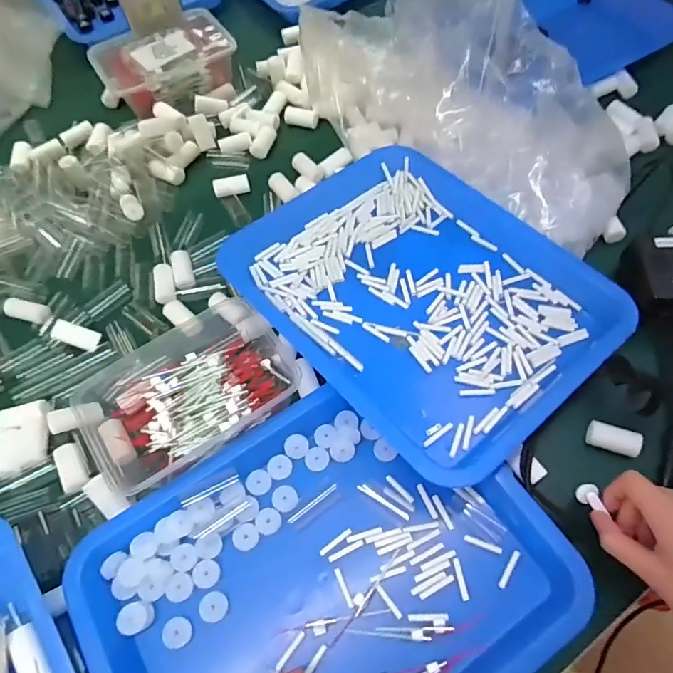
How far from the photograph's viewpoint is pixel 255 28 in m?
0.806

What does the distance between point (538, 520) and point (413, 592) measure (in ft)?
0.362

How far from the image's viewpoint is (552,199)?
480 millimetres

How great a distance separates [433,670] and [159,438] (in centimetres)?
27.9

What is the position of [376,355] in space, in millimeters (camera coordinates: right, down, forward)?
(37, 18, 437)

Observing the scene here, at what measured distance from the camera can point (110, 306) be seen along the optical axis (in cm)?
52.2

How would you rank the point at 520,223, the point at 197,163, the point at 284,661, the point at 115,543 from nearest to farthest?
1. the point at 284,661
2. the point at 115,543
3. the point at 520,223
4. the point at 197,163

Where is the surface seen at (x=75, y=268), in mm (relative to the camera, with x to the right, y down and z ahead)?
(-287, -74, 557)

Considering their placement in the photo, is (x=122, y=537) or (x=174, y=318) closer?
(x=122, y=537)

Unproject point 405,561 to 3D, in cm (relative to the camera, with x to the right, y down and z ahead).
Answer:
(5.5, 17.8, 37.3)

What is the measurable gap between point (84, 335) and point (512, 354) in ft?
1.371

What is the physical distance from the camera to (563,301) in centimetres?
45.9

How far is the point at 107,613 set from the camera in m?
0.366

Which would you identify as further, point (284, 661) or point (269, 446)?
point (269, 446)

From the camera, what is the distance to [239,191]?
60.0cm

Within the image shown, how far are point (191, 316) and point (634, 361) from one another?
443 millimetres

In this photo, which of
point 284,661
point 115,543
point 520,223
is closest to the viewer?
point 284,661

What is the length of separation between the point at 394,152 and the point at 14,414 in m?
0.470

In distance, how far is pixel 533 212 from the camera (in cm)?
49.0

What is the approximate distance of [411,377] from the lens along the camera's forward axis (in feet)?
1.387

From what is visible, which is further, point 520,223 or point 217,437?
point 520,223

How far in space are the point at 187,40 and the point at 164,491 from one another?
0.597 metres

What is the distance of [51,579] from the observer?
0.386 meters
